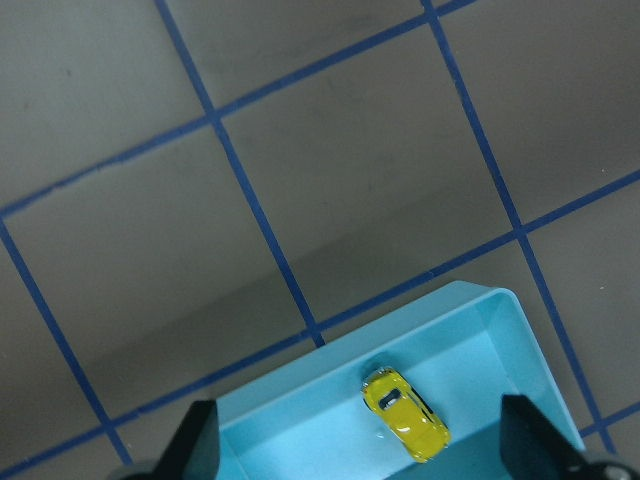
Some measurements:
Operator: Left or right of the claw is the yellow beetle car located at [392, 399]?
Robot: right
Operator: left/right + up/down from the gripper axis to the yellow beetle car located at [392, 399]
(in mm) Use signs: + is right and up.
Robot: [56, -125]
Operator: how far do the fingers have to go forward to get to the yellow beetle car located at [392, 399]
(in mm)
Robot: 284
